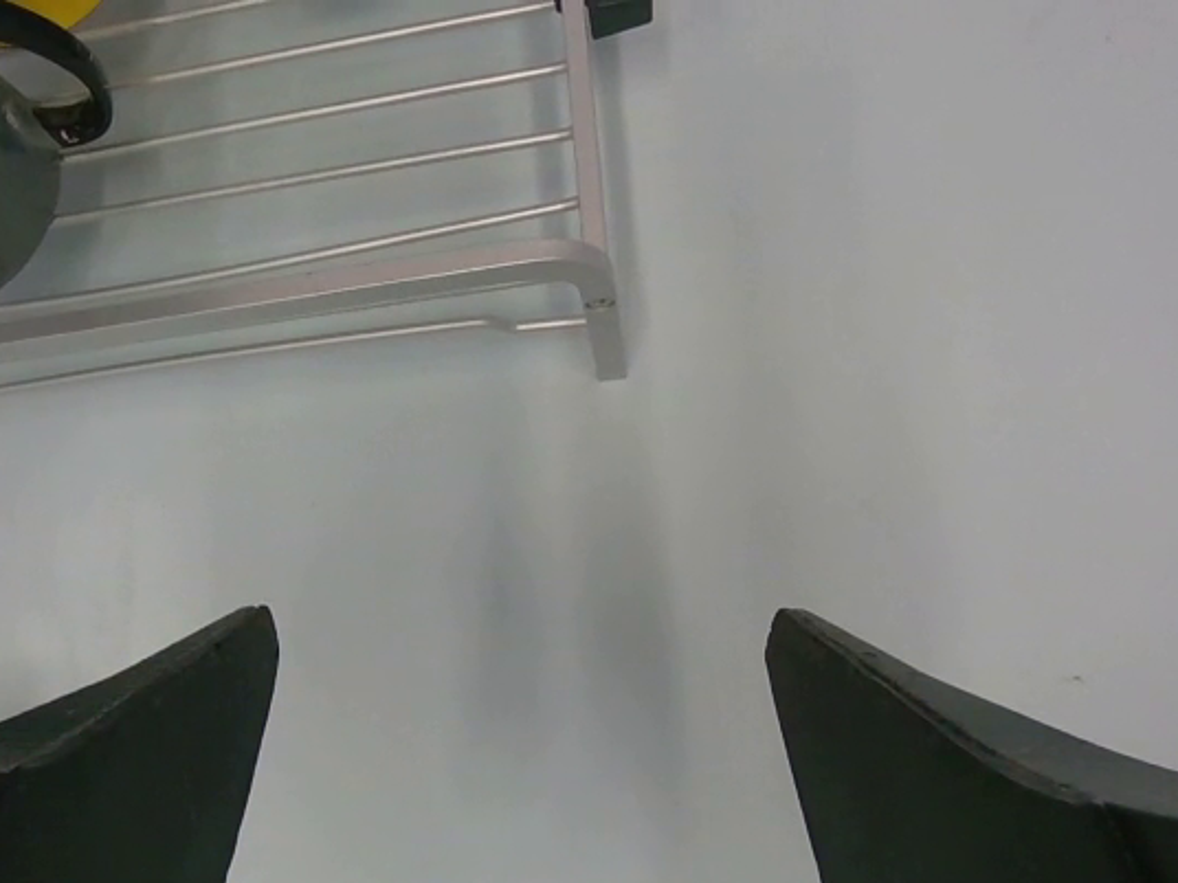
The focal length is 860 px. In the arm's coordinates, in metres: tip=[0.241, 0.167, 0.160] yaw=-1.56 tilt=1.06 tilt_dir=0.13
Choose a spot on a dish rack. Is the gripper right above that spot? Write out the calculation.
Dish rack: at (157, 273)
Spot straight below the gripper: (611, 650)
Offset right in the image ~ -0.174 m
Offset up in the image ~ 0.147 m
Image right, in the arm's axes = (cos(yaw), sin(yaw)) = (cos(-1.56), sin(-1.56)) = (0.011, -1.000)
Image up, in the arm's axes = (-sin(yaw), cos(yaw)) = (1.000, 0.011)
Move = offset right * image right + offset up * image up = -0.174 * (0.011, -1.000) + 0.147 * (1.000, 0.011) = (0.145, 0.176) m
Goal = tip + move = (0.241, 0.167) + (0.145, 0.176) = (0.386, 0.343) m
Distance to move = sqrt(0.145**2 + 0.176**2) = 0.228 m
Lined up (within 0.02 m)? 0.228 >= 0.02, so no
